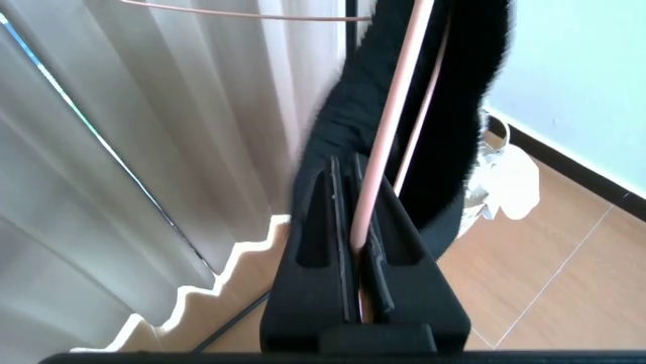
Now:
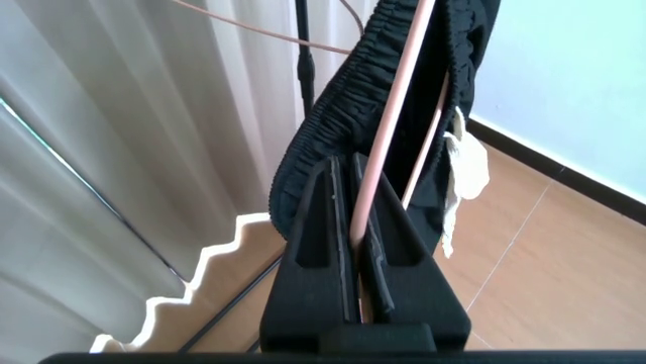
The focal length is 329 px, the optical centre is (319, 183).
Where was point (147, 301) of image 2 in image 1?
[179, 289]
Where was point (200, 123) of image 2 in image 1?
[241, 121]
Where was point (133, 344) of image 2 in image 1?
[163, 328]
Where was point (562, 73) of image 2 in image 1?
[638, 88]
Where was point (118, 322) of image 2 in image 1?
[150, 305]
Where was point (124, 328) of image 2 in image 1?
[155, 312]
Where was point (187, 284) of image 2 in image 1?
[217, 277]
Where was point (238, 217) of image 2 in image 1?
[273, 217]
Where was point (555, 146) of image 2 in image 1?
[620, 168]
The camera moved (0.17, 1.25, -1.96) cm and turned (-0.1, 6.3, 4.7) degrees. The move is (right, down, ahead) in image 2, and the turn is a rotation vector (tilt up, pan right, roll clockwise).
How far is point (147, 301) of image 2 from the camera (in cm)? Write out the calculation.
In image 1: (179, 289)
Lens distortion: small
Corrected for the turn = (179, 289) rotated by (0.1, -6.3, -4.7) degrees = (144, 307)
Disparity in y = 307 - 301 = 6 px, too small to triangulate
Depth ≈ 108.2 cm
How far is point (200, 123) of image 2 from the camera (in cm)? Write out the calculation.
In image 1: (241, 121)
Lens distortion: small
Corrected for the turn = (241, 121) rotated by (0.1, -6.3, -4.7) degrees = (197, 127)
Disparity in y = 127 - 123 = 4 px, too small to triangulate
Depth ≈ 80.7 cm
